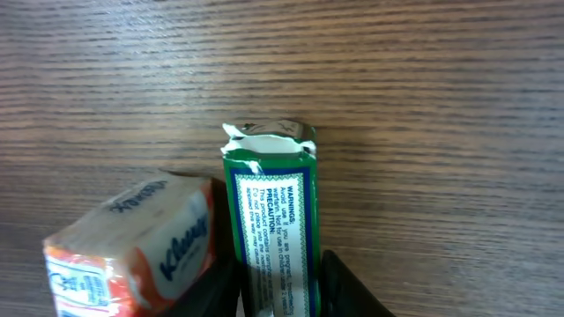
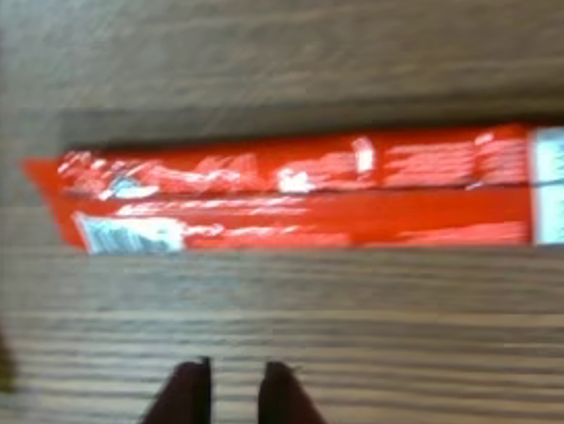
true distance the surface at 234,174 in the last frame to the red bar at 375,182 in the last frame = 3 cm.
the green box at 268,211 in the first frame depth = 8 cm.
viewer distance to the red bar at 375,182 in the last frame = 16 cm.
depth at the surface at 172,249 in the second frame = 18 cm.
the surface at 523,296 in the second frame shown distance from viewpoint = 17 cm.
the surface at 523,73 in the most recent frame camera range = 14 cm.
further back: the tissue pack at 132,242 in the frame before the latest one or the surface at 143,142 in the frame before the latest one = The surface at 143,142 in the frame before the latest one.
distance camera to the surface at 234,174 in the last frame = 16 cm.
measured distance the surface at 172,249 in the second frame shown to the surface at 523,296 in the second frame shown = 9 cm.
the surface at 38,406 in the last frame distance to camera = 23 cm.
